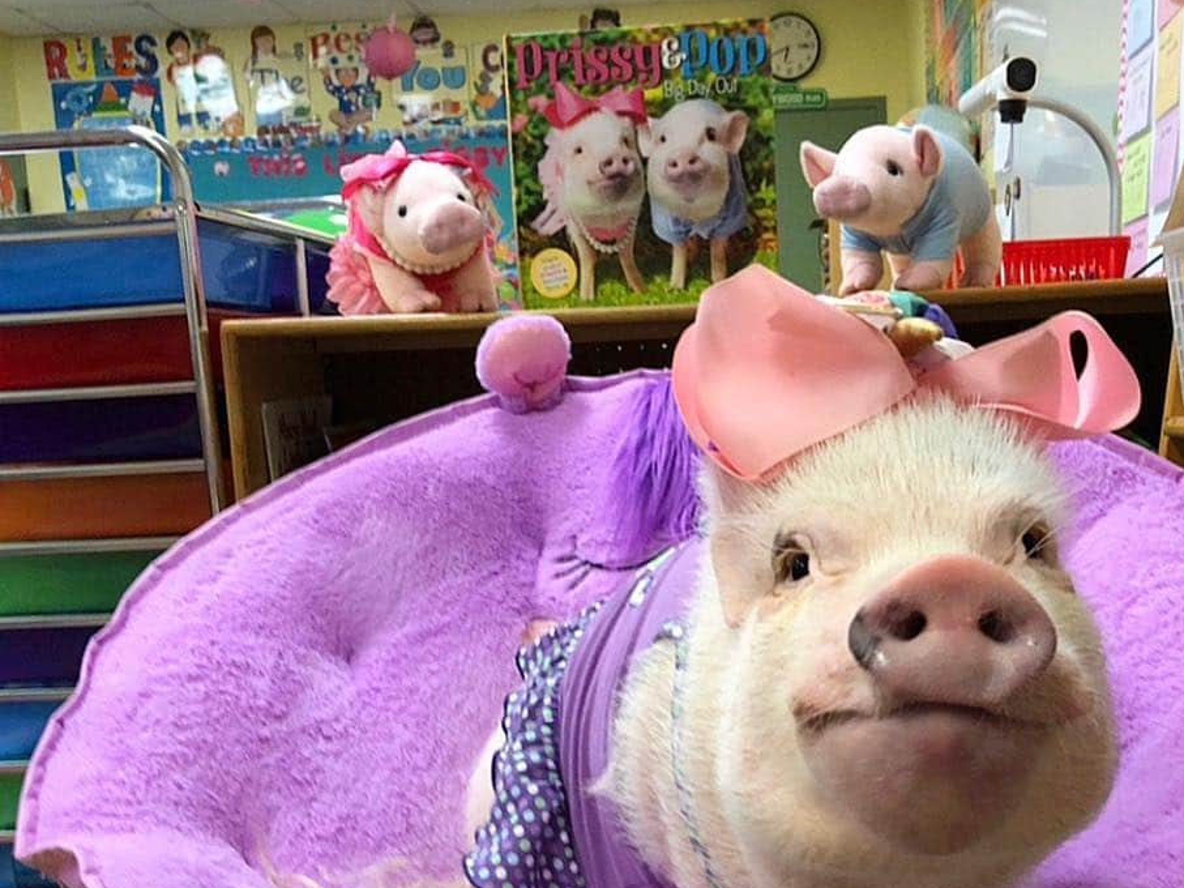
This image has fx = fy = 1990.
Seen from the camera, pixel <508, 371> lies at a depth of 4.8 ft.
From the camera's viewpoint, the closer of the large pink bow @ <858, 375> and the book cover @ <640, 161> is the large pink bow.
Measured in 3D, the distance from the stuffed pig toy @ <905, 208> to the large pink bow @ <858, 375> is 2.2 ft.
